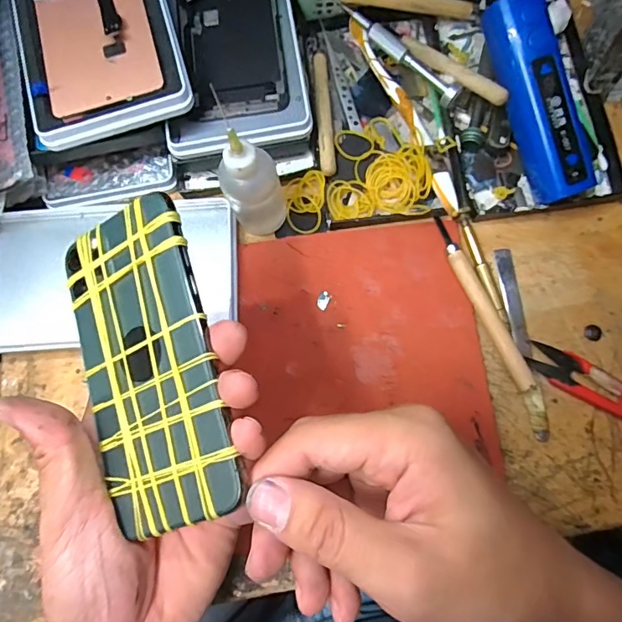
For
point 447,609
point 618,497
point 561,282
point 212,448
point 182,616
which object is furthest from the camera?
point 561,282

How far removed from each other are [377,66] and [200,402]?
284 mm

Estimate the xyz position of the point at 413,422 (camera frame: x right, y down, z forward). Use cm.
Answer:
(3.8, 4.2, 18.1)

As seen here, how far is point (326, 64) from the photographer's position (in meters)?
0.365

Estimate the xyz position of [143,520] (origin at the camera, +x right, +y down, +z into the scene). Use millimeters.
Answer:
(-70, 87, 201)

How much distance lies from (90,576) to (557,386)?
0.278 metres

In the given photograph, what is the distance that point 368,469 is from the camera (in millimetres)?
180

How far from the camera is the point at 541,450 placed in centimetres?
30.6

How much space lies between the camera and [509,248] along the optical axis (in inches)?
13.33

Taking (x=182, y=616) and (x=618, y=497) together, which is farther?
(x=618, y=497)

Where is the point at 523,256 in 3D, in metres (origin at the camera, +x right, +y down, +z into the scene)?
(0.148, -0.038, 0.336)

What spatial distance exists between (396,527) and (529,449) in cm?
17.2

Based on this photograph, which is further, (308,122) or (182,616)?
(308,122)

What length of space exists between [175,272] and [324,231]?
0.162 m

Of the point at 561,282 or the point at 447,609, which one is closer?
the point at 447,609

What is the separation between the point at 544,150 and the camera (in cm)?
31.1

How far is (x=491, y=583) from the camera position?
0.163 meters

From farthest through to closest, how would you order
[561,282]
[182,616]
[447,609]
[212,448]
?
[561,282], [182,616], [212,448], [447,609]

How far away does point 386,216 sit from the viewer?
345 mm

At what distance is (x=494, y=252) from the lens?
33.8 centimetres

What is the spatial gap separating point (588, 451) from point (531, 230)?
0.151 m

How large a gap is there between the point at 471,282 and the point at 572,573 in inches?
7.13

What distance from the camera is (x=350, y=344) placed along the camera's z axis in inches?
12.80
